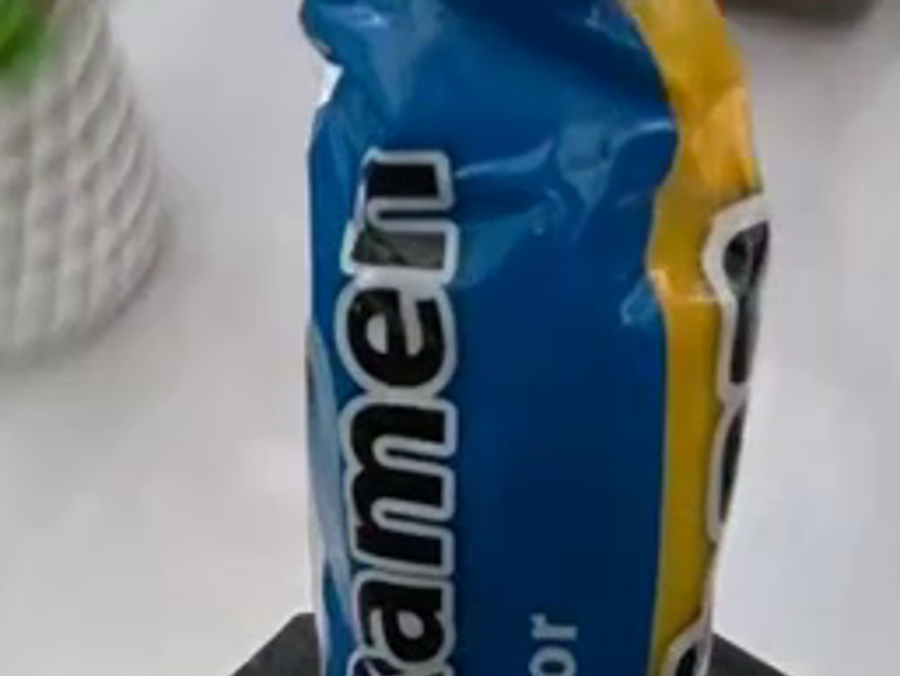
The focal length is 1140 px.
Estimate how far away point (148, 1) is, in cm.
57.9
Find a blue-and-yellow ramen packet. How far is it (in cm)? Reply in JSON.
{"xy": [541, 236], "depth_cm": 6.1}
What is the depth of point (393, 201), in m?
0.062
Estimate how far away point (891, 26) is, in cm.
51.7
